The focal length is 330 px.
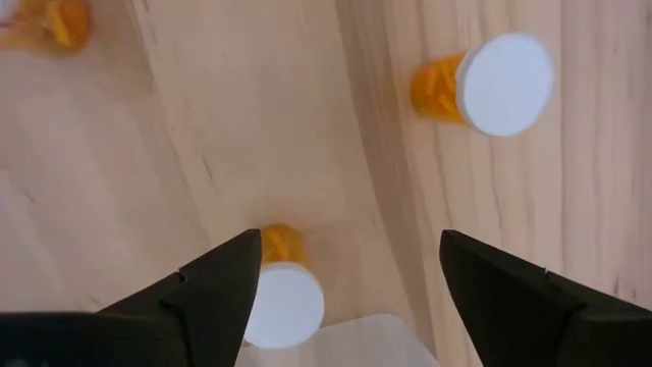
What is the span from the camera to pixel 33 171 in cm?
18.6

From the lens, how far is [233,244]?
9.1 cm

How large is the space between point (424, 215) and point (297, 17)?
15.2cm

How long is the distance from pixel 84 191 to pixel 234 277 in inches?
6.49

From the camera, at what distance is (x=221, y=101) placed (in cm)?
19.3

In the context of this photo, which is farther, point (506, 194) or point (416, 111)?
point (506, 194)

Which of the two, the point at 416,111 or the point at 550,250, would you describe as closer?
the point at 416,111

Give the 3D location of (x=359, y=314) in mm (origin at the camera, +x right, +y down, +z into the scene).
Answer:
(26, 95, 246)

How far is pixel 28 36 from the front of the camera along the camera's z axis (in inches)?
6.19

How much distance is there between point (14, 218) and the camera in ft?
0.625

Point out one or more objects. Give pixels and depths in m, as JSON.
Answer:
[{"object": "amber bottle", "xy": [280, 296], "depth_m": 0.164}]

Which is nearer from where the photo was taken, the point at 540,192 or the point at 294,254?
the point at 294,254

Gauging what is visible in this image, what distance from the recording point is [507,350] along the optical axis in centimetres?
7.5

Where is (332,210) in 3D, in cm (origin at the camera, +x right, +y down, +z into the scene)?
(0.6, 1.6, 22.2)

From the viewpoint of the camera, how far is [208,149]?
199 mm

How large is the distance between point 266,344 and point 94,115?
157 millimetres

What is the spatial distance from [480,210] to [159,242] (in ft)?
0.724

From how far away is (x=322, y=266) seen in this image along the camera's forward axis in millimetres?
231
